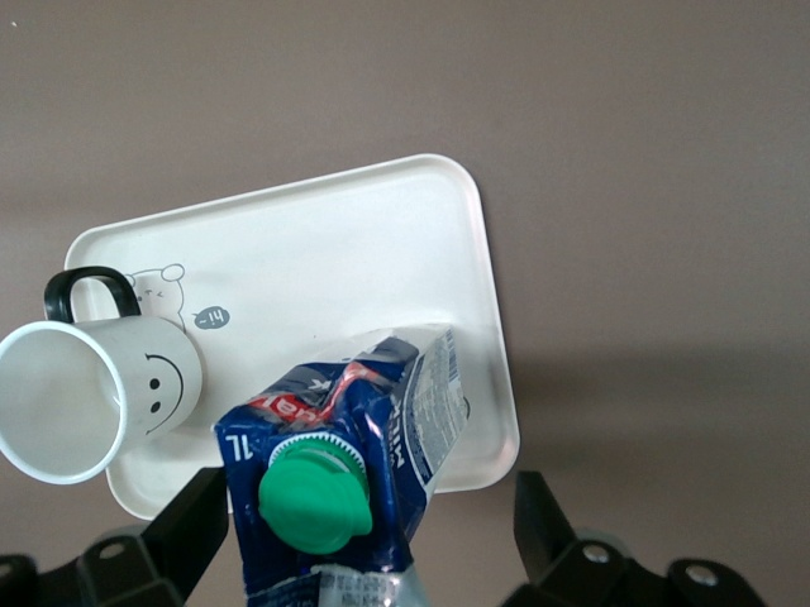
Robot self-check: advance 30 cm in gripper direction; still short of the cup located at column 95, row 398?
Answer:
No
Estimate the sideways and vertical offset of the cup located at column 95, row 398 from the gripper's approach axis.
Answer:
Left by 213 mm, then down by 29 mm
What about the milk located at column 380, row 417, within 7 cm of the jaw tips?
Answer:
Yes
